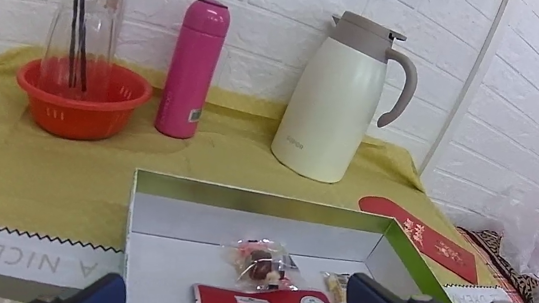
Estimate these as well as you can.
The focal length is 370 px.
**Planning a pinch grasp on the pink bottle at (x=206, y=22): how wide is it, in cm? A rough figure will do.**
Roughly 6 centimeters.

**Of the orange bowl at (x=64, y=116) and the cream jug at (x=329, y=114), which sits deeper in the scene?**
The cream jug.

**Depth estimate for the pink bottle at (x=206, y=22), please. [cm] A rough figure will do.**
Roughly 45 centimeters.

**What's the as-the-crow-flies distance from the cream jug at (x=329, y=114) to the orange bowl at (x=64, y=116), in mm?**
Roughly 362 millimeters.

